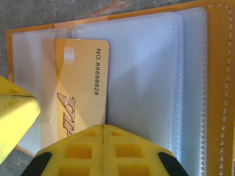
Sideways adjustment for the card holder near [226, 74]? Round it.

5 cm to the right

